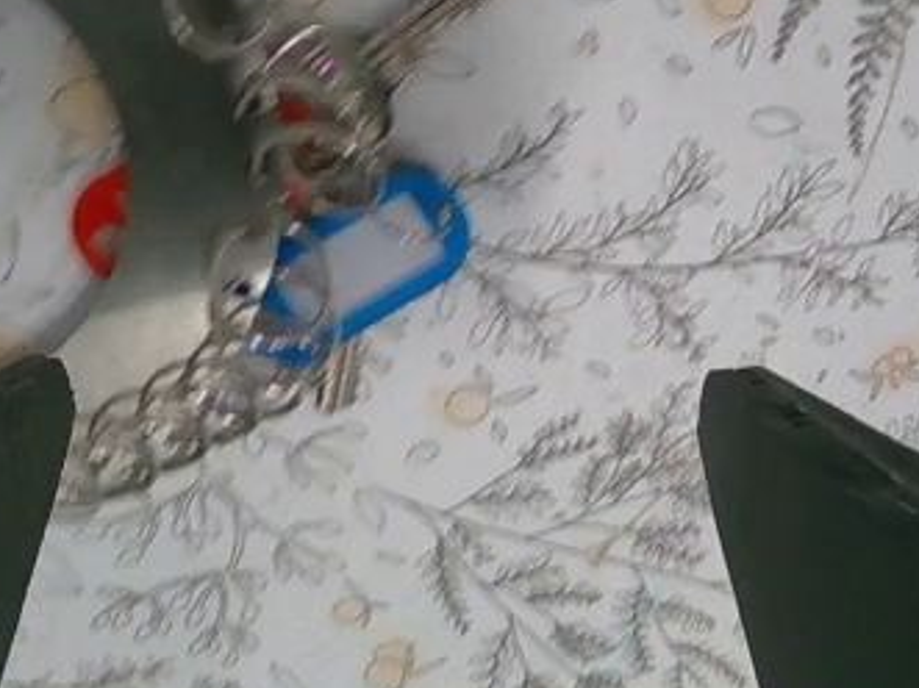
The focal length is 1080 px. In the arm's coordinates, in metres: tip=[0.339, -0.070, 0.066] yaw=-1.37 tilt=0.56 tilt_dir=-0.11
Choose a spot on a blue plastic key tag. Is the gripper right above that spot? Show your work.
Blue plastic key tag: pixel (403, 248)
Where the gripper would land: (328, 252)
Offset right in the image ≈ 0.014 m
Offset up in the image ≈ 0.001 m
Image right, in the arm's axes = (cos(yaw), sin(yaw)) = (cos(-1.37), sin(-1.37)) = (0.199, -0.980)
Image up, in the arm's axes = (-sin(yaw), cos(yaw)) = (0.980, 0.199)
Move = offset right × image right + offset up × image up = 0.014 × (0.199, -0.980) + 0.001 × (0.980, 0.199) = (0.004, -0.014) m
Goal = tip + move = (0.339, -0.070) + (0.004, -0.014) = (0.343, -0.084) m
Distance to move = √(0.004² + (-0.014)²) = 0.015 m
Lined up (within 0.02 m)? 0.015 < 0.02, so yes
